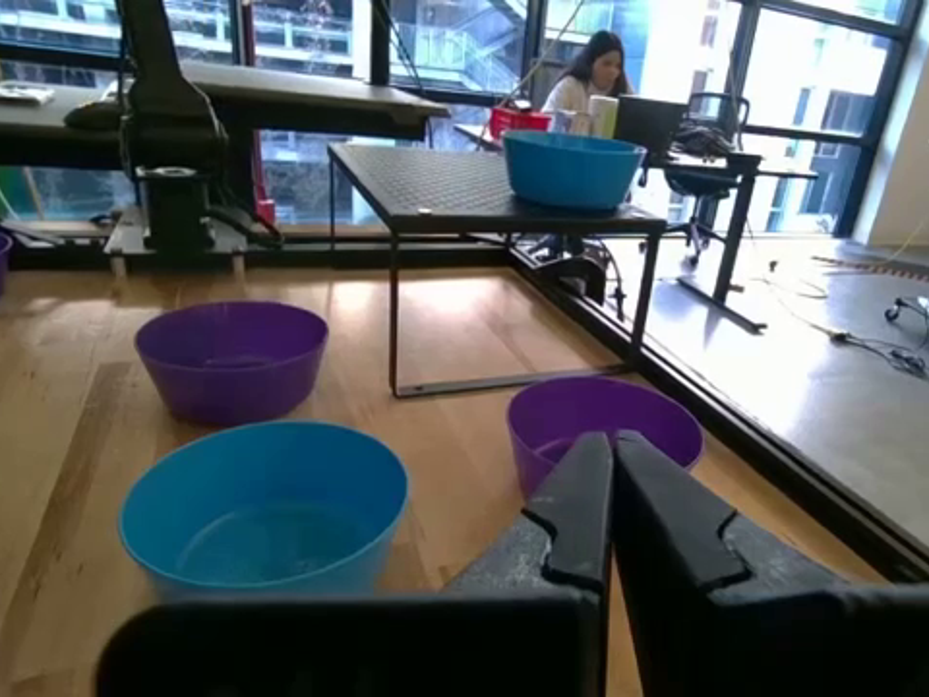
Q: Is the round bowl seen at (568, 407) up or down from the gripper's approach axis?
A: down
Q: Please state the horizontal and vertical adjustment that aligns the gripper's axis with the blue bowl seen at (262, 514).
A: 0.162 metres to the left, then 0.136 metres down
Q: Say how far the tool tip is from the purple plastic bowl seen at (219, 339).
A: about 0.444 metres
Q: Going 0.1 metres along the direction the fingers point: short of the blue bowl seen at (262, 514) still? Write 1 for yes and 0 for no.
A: 1
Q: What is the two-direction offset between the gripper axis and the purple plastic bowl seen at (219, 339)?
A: 0.262 metres to the left, then 0.100 metres down
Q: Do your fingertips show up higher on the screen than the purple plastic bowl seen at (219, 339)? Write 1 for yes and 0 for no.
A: 0
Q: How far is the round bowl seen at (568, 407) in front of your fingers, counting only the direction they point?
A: about 0.288 metres
